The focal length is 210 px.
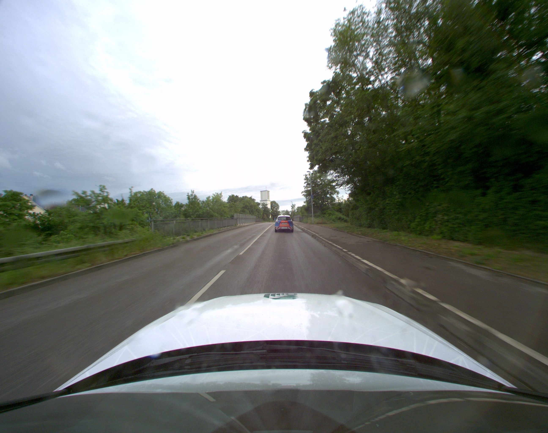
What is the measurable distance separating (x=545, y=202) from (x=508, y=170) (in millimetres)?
1388

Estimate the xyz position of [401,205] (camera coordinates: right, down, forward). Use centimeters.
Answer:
(663, -52, 1096)

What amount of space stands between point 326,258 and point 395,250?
8.21ft

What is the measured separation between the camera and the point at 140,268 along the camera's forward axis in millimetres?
6047

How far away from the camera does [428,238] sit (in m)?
8.39

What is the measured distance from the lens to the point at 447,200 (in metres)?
7.97

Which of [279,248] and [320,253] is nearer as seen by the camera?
[320,253]

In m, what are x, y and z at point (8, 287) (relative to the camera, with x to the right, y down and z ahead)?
(-5.67, 1.50, 4.32)

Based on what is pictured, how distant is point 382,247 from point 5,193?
146 feet

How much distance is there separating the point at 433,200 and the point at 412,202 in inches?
58.3

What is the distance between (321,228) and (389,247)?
12.2 meters

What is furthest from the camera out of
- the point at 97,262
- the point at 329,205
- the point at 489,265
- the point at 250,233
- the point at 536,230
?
the point at 329,205

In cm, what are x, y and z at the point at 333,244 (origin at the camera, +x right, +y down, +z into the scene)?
(258, 133, 949)

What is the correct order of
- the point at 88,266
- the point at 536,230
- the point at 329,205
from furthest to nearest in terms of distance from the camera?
1. the point at 329,205
2. the point at 88,266
3. the point at 536,230

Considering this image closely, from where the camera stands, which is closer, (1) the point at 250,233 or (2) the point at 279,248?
(2) the point at 279,248

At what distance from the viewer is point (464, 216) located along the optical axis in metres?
7.21

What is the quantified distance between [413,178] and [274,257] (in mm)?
8423

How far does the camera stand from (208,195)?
50.6 m

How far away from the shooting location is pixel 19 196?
27880 mm

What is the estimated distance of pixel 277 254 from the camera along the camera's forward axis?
26.1 feet

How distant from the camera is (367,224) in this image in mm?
14934

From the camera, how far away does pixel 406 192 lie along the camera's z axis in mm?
11028
